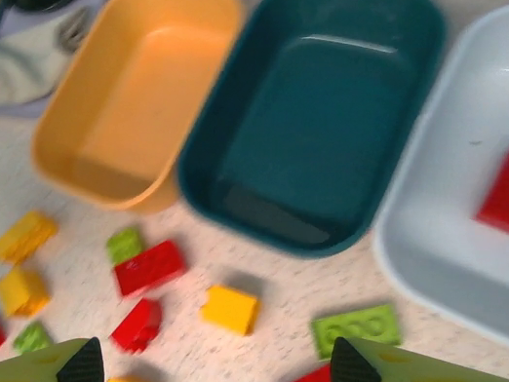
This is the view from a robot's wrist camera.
Measure how far the yellow brick is from the gripper's fingertips. (in centimeters) Tell me briefly. Answer: Distance from the fingertips to the yellow brick: 22.0 cm.
Teleop here — fingers closer to the yellow-orange tray at pixel 136,84 or the teal tray at pixel 316,125? Use a full sentence. Answer: Weighing the yellow-orange tray at pixel 136,84 against the teal tray at pixel 316,125, the one closer to the hand is the teal tray.
Robot, how far are your fingertips from the white tray at pixel 444,221? (in centimeters) Reply in plain English. Answer: Straight-line range from the fingertips to the white tray at pixel 444,221: 28.9 cm.
